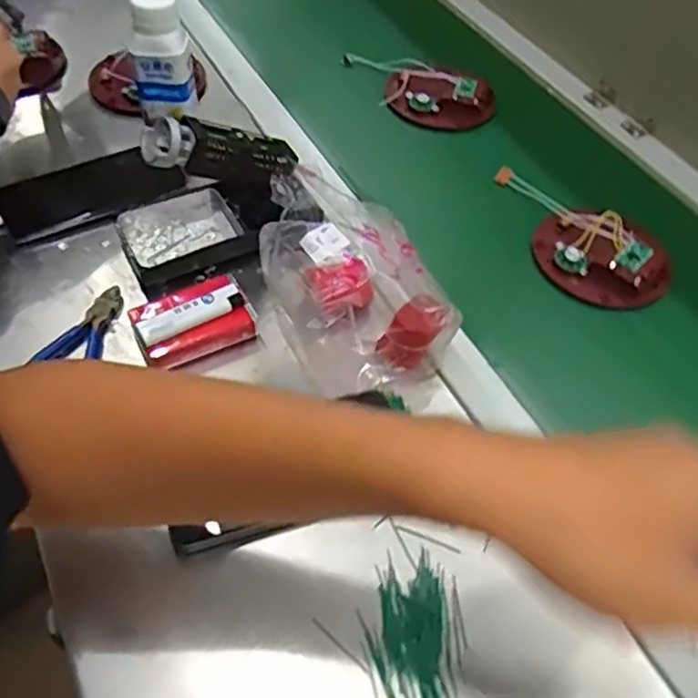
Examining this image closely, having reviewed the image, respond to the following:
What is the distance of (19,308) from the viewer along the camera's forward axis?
1.772 feet

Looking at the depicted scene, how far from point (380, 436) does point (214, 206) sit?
39.6 centimetres

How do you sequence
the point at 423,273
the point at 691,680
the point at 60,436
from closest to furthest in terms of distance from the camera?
the point at 60,436 < the point at 691,680 < the point at 423,273

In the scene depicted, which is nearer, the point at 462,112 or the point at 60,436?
the point at 60,436

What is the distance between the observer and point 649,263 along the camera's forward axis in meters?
0.578

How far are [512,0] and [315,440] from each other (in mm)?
1145

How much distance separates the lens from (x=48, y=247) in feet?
1.896

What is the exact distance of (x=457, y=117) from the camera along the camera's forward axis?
721 millimetres

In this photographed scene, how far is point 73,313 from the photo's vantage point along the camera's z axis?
1.749 ft

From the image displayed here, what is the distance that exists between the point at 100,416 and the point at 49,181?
0.400 meters

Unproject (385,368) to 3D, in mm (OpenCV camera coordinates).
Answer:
(28, 15, 501)

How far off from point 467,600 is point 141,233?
16.87 inches

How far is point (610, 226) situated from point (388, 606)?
0.388 meters

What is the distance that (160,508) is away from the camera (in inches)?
12.31

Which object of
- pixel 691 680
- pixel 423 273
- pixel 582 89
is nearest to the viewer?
pixel 691 680

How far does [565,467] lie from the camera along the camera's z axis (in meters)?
0.251

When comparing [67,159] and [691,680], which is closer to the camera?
[691,680]

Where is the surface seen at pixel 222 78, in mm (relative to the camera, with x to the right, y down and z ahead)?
(-140, -299, 731)

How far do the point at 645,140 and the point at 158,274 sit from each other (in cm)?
54.5

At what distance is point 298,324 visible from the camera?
1.743 feet

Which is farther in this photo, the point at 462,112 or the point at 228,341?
the point at 462,112

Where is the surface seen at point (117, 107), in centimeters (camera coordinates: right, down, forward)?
(-24.8, -25.7, 70.5)

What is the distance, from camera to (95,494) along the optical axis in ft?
0.991
